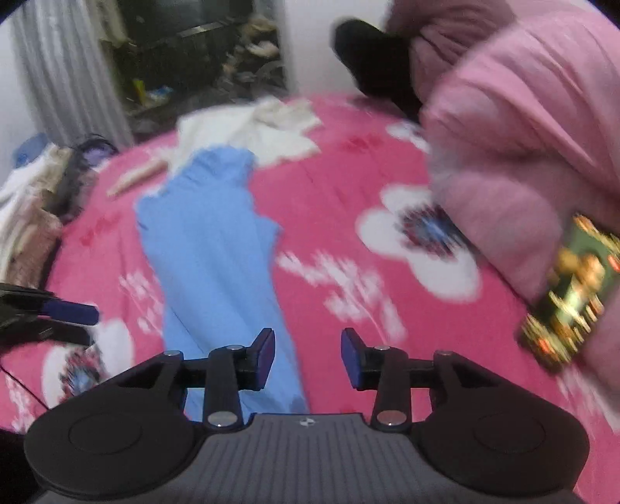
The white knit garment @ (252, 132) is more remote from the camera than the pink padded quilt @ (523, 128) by 44 centimetres.
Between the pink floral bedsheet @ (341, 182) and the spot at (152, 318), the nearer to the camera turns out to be the spot at (152, 318).
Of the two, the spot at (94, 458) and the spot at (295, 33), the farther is the spot at (295, 33).
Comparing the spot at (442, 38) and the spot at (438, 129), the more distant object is the spot at (442, 38).
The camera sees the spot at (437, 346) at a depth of 26 centimetres.
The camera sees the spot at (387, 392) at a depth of 7 centimetres.
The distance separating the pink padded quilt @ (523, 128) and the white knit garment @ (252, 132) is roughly 59 centimetres.
